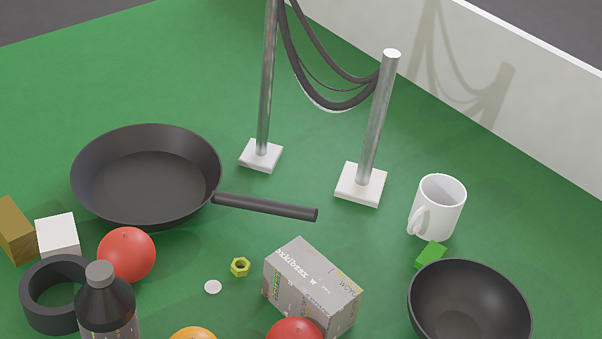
As the crow flies, the box seen at 311,288 to the surface at 13,155 is 58.7 cm.
The coin seen at 212,286 lies at a distance from the block seen at 57,235 of about 23.1 cm.
A string stretched from the surface at 394,246 to the surface at 70,322 would measure 49.5 cm.
